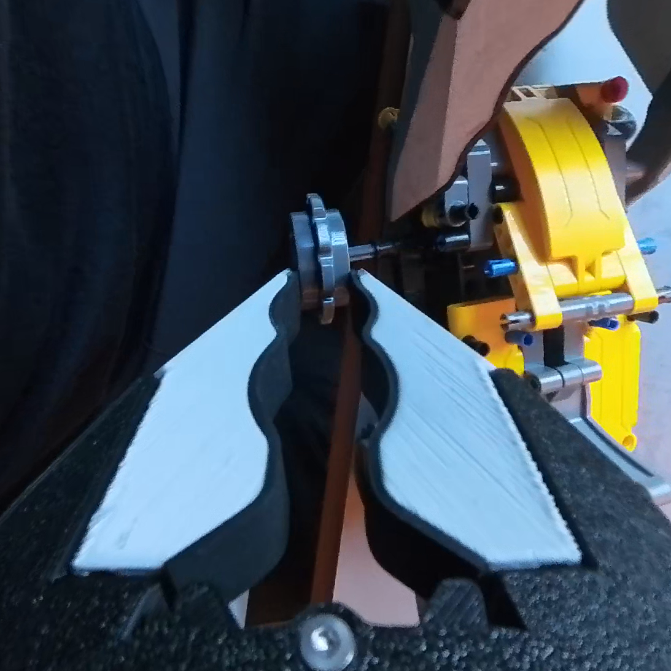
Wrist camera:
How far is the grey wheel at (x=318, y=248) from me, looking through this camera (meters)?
Maybe 0.137 meters.
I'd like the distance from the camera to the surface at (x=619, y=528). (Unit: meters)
The surface at (x=619, y=528) sits about 0.069 meters away.
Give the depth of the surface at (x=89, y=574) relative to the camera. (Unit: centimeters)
The depth is 6.2 centimeters.
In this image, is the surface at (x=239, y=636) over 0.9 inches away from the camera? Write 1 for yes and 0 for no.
1
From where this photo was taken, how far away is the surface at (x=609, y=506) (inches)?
Somewhere near 2.8 inches.
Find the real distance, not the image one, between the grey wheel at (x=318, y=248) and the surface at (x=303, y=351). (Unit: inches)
I get 3.5 inches.
